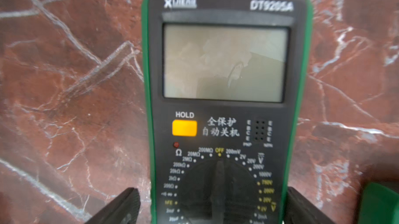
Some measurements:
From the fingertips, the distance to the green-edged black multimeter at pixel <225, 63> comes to 7.7 centimetres.
